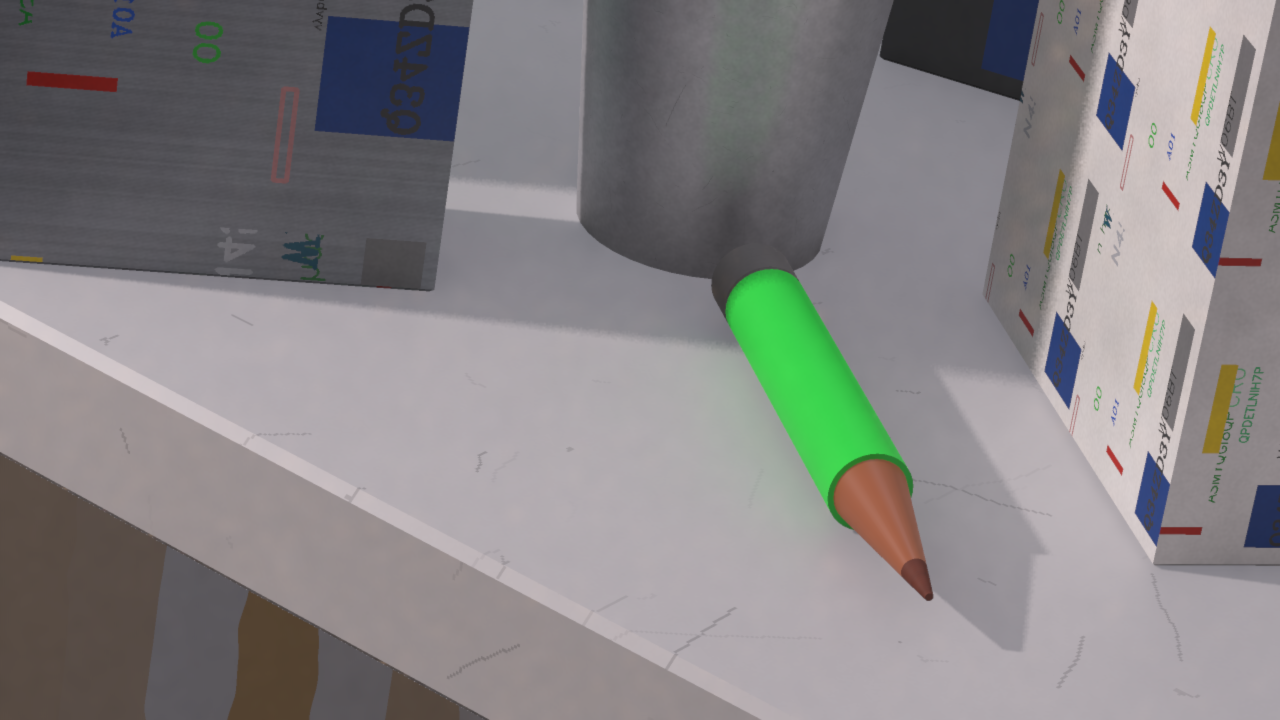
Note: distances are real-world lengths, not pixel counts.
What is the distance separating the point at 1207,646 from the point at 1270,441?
1.54 inches

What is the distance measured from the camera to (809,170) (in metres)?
0.89

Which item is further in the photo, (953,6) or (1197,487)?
(953,6)

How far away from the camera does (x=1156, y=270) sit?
81.8 cm

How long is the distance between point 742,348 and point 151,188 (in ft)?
0.36

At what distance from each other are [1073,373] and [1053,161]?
0.04 m

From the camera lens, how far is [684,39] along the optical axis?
0.87 m

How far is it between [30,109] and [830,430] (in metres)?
0.15

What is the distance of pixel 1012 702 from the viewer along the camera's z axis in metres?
0.77

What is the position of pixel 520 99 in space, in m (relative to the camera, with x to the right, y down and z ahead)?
(-0.024, -0.052, 0.956)

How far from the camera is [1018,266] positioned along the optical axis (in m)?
0.89

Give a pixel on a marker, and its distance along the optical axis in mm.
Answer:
(821,406), 824 mm

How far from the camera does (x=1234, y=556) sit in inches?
32.34

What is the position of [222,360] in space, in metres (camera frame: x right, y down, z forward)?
(-0.074, 0.000, 0.838)

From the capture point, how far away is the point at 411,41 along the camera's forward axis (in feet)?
2.79

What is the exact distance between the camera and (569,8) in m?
1.00

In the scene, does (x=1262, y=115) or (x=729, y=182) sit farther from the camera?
(x=729, y=182)

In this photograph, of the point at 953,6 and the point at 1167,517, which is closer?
the point at 1167,517
